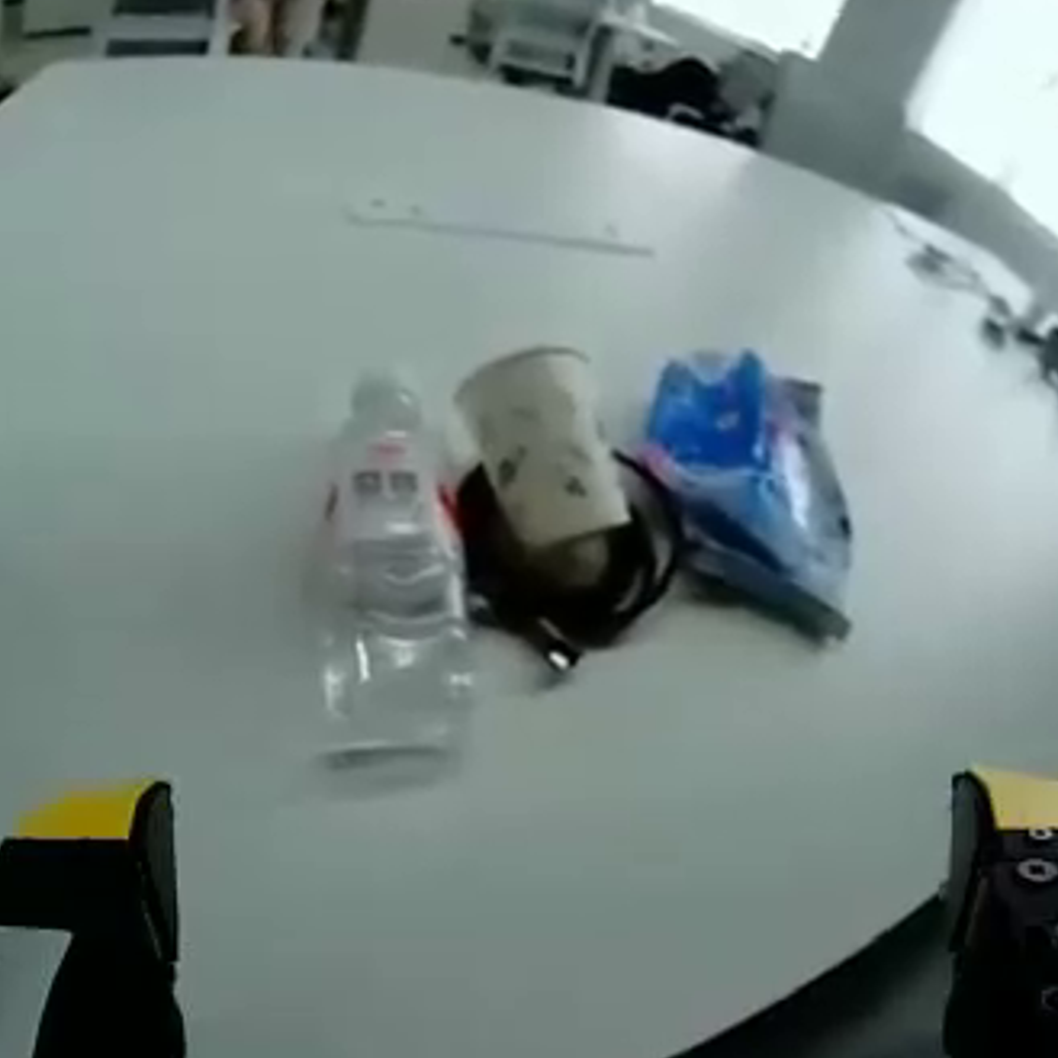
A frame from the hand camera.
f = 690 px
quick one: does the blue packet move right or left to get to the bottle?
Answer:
left
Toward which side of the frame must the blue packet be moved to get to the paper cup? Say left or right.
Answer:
left
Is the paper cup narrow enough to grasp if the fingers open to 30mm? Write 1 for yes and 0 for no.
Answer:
0
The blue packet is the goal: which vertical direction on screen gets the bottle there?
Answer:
up
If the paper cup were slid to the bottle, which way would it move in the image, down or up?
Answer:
down
